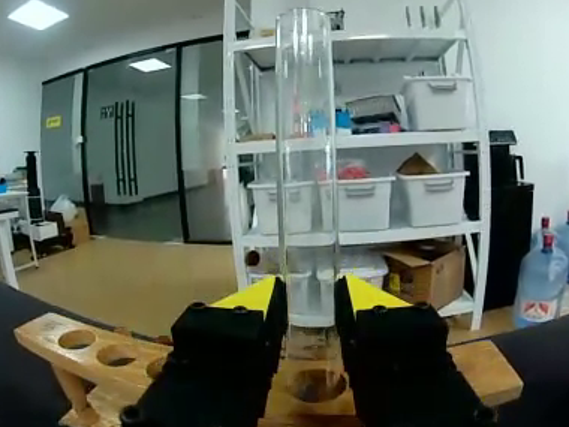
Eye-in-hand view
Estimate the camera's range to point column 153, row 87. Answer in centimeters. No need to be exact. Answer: 328 centimeters
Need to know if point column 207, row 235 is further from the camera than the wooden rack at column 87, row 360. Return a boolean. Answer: True
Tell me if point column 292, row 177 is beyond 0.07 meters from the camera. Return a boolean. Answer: True
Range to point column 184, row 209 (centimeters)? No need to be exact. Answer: 347 centimeters
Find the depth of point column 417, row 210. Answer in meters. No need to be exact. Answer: 1.27 meters
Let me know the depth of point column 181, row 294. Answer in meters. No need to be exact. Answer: 2.20 meters
